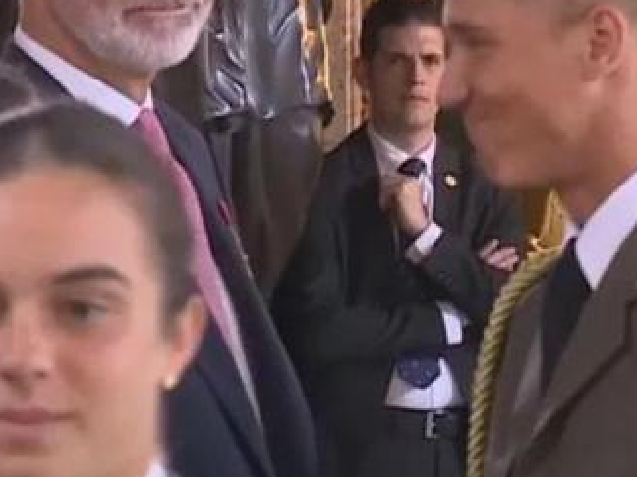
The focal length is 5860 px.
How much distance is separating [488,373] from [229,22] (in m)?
6.45

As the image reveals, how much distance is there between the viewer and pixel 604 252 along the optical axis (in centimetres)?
478

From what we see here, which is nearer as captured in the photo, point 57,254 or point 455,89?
point 57,254

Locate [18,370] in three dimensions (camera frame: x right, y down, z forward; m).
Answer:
(-0.17, 0.08, 3.39)

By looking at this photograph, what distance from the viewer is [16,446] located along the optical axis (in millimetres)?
3414

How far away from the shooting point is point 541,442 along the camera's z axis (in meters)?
4.78

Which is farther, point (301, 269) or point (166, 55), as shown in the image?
point (301, 269)

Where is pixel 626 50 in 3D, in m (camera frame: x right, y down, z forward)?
(0.25, -0.15, 4.72)

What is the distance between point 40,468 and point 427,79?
8239 mm

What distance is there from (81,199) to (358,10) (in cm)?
1040

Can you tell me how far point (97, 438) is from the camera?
343cm

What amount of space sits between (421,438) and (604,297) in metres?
6.36

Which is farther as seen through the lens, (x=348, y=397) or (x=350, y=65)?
(x=350, y=65)

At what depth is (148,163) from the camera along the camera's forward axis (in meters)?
3.56

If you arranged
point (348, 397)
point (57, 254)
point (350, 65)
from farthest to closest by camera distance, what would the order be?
point (350, 65), point (348, 397), point (57, 254)

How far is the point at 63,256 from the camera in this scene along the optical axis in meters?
3.43

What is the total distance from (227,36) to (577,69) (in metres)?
6.97

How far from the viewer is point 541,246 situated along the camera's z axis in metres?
13.1

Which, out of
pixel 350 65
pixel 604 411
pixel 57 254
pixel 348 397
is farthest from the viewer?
pixel 350 65

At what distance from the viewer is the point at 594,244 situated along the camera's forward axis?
4788mm

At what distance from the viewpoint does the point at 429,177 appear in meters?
11.5

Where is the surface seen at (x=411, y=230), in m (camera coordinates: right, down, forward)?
(0.18, -0.02, 11.19)

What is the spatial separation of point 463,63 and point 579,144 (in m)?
0.13
